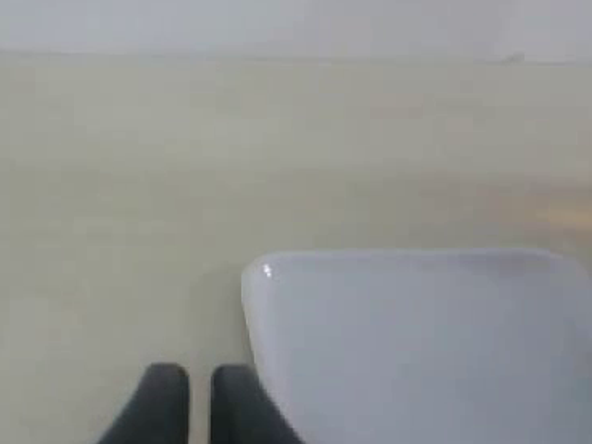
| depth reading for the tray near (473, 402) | 15.1 inches |
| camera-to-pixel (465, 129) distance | 25.5 inches |
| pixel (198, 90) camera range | 26.2 inches |
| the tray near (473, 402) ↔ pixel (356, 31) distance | 17.4 inches |
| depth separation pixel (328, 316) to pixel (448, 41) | 13.1 inches |
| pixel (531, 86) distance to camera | 28.8 inches |
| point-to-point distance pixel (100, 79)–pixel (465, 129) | 12.0 inches |
